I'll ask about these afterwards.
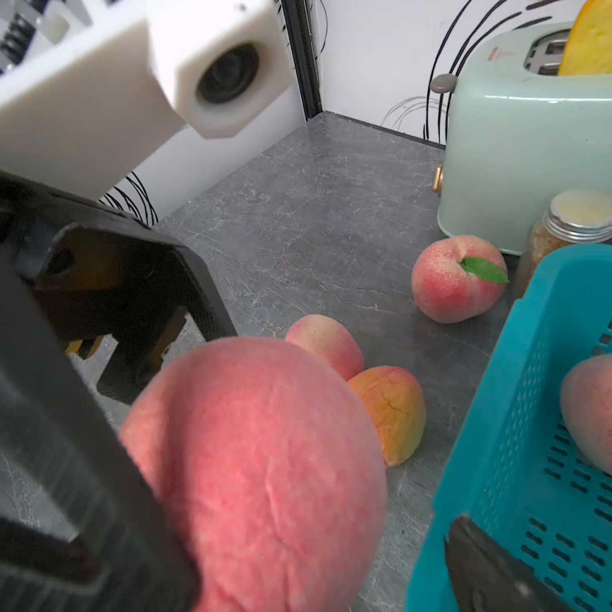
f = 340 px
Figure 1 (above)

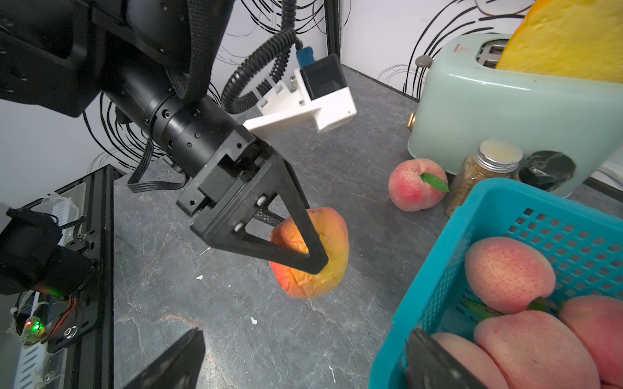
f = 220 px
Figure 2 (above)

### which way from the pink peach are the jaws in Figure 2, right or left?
Left

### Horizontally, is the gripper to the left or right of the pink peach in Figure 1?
Left

